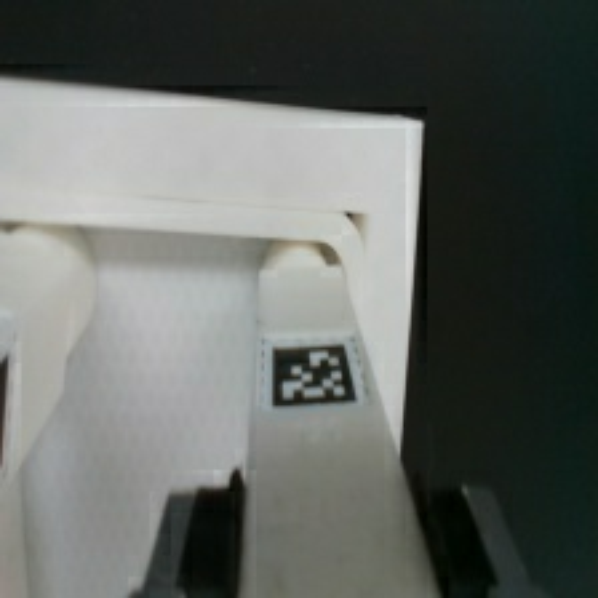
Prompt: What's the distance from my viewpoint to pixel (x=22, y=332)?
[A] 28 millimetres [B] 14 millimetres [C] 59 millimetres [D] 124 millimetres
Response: D

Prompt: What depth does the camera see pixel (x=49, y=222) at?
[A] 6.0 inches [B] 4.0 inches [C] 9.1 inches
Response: A

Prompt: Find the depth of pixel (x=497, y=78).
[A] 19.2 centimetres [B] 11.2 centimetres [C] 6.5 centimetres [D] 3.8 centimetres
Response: A

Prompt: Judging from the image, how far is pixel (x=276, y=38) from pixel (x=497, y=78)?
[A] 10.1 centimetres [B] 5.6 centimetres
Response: A

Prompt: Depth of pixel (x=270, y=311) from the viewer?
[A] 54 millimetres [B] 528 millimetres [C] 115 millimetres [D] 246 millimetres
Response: C

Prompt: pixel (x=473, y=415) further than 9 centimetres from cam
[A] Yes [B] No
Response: A

